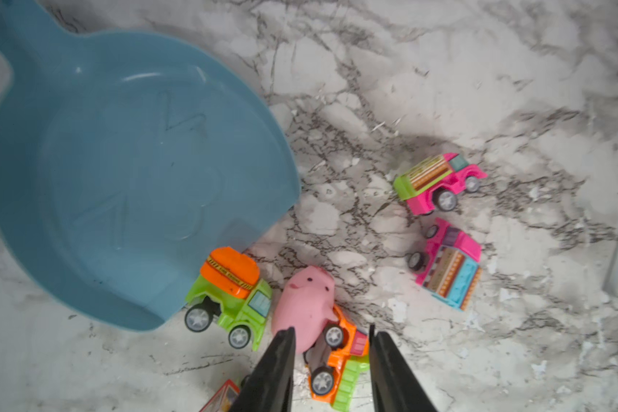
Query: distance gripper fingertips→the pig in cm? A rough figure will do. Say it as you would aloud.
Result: five centimetres
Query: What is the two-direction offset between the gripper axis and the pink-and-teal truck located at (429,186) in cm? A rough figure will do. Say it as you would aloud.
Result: six centimetres right, three centimetres up
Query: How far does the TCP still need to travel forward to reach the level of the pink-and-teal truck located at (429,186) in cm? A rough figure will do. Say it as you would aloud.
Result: eight centimetres
